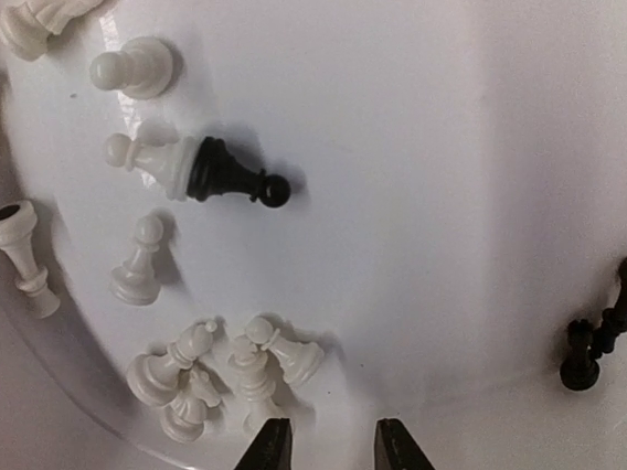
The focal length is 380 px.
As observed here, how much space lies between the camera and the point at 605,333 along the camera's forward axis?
111 mm

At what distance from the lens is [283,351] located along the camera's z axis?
4.49 inches

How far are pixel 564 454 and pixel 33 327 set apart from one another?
0.20 metres

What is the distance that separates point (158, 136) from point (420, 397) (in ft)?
0.42

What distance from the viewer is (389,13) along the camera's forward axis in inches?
3.01

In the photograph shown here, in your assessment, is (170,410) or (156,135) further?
(170,410)

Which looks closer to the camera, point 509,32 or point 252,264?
point 509,32

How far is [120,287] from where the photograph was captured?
0.309ft

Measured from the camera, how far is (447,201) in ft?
0.32

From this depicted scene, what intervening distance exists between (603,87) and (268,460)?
0.13 meters

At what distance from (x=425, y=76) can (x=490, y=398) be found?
0.410ft

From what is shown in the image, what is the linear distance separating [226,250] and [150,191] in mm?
27

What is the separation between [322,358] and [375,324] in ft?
0.07

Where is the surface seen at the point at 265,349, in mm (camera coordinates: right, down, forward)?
(-15, 36, 115)

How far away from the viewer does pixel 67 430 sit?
10.7cm

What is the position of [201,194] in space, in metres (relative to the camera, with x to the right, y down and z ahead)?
(-0.025, -0.009, 0.082)

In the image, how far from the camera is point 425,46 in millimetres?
80

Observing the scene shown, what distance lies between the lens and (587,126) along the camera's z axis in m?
0.09

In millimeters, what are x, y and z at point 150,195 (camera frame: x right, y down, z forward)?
(-44, -11, 96)

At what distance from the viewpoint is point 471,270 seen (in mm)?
107

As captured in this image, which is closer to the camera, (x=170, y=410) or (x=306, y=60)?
(x=306, y=60)
